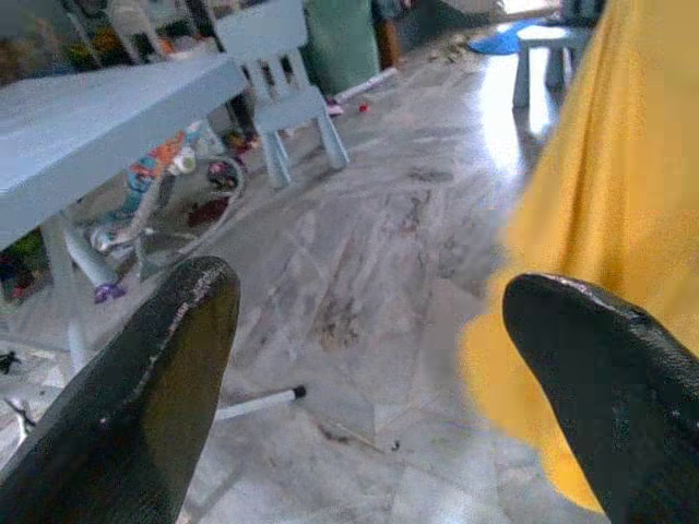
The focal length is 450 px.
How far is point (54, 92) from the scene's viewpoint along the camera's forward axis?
0.773 metres

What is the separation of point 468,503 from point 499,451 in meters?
0.115

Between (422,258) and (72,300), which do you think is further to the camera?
(422,258)

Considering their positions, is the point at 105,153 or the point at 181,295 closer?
the point at 181,295

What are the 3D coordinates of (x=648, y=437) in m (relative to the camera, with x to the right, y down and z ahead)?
(0.042, 0.025, 0.062)

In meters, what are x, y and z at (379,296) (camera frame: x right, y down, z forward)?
(0.071, 0.100, 1.223)

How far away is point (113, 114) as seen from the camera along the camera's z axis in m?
0.528

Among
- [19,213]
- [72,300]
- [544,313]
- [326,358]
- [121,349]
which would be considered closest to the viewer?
[121,349]

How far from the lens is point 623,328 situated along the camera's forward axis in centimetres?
7.0

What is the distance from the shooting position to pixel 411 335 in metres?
1.096

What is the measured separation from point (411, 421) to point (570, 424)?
90.3 cm

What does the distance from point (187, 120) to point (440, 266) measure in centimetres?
86.3

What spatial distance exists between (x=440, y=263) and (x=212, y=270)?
3.960ft

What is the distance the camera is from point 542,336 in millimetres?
91

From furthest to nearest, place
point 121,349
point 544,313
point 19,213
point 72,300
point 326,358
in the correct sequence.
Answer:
point 326,358
point 72,300
point 19,213
point 544,313
point 121,349

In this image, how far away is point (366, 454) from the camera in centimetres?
89.8

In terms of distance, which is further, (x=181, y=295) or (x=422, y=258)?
(x=422, y=258)

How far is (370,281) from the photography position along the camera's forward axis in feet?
4.191

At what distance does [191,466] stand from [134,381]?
0.99 inches

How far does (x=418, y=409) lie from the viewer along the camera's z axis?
94.4 cm

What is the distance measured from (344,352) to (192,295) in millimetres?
1053

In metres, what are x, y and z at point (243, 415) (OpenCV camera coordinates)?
(-0.258, 0.363, 1.034)

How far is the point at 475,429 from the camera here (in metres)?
0.884
